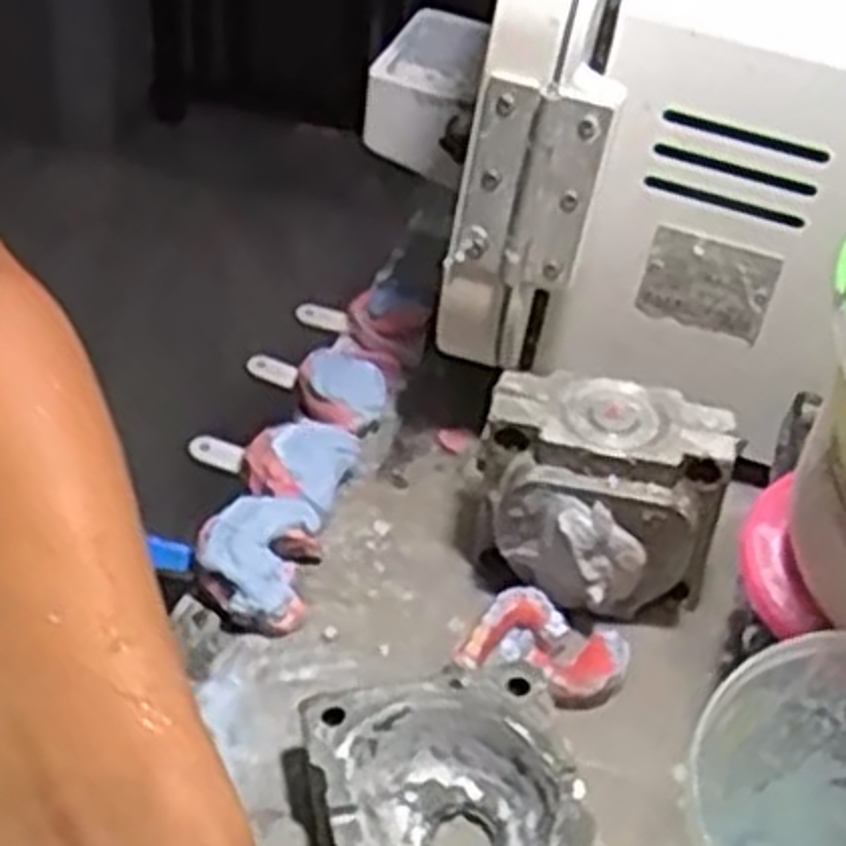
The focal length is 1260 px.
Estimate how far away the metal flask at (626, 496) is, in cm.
67.5
